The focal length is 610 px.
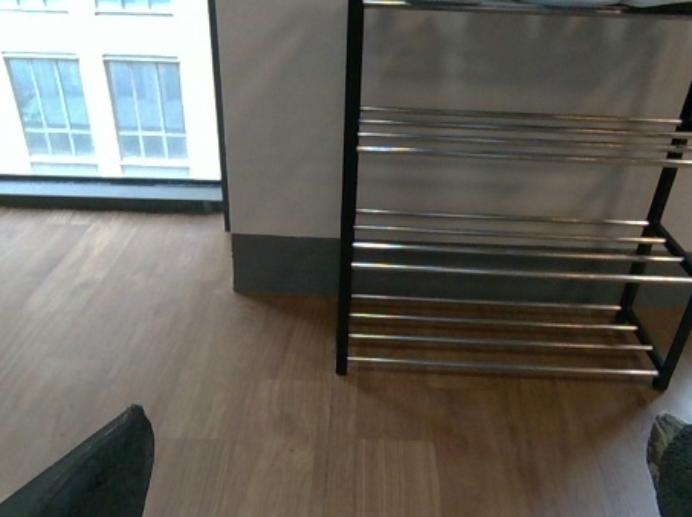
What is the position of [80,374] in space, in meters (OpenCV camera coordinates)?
(-0.403, 0.176, 0.908)

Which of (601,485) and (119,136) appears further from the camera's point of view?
(119,136)

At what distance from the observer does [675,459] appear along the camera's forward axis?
8.9 cm

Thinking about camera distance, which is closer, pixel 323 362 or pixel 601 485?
pixel 601 485

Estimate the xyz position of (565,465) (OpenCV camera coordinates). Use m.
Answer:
(0.285, 0.269, 0.772)

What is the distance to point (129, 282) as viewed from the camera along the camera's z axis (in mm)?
1166

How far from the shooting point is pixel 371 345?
3.237ft

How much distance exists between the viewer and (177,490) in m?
0.719

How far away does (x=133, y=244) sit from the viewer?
1318 millimetres

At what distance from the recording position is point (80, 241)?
4.358 ft

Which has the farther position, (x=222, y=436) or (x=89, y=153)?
(x=89, y=153)

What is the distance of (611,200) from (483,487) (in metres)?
0.544

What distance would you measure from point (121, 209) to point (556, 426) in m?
1.119

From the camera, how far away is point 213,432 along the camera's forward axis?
80.4 cm

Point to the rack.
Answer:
(510, 246)

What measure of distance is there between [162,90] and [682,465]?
156.7 cm

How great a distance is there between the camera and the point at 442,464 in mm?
768

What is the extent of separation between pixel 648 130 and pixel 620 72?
9.8 centimetres
